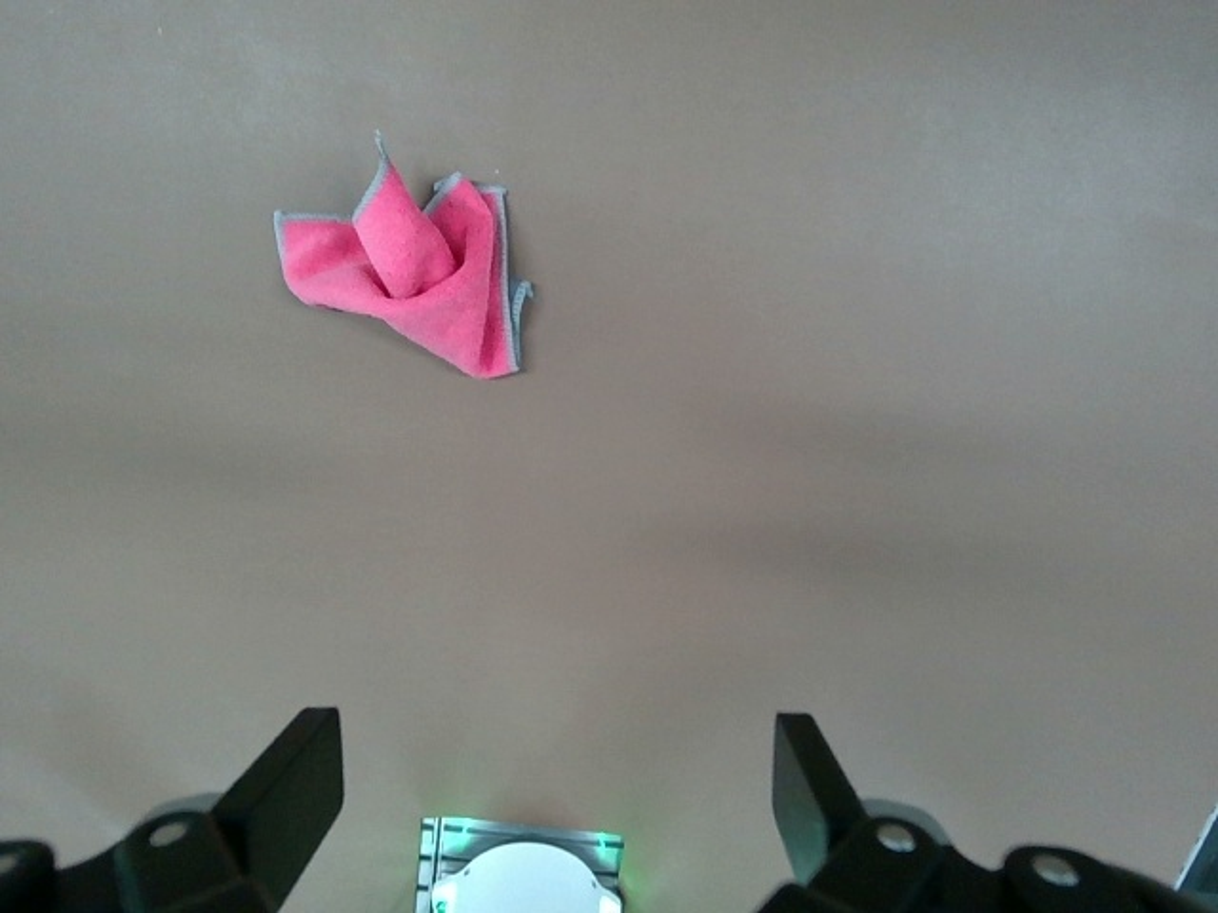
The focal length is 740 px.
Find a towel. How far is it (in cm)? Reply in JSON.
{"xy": [425, 271], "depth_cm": 49.3}
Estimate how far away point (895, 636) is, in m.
0.65
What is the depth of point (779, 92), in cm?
51.0
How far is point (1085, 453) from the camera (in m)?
0.60
